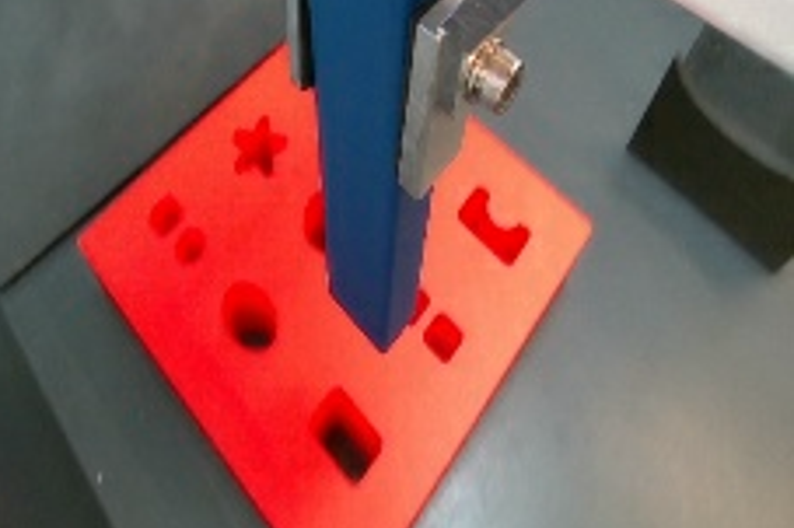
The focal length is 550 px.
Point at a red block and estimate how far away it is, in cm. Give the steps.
Pixel: (215, 257)
Edges: (163, 158), (471, 427)
Apparent size = √((471 - 163)² + (427 - 158)²) = 409 px
Actual size ≈ 22.8 cm
Distance = focal length · actual size / apparent size = 550 · 22.8 / 409 = 30.7 cm
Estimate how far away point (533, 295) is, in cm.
32.2
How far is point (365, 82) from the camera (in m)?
0.138
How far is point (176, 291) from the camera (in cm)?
32.3
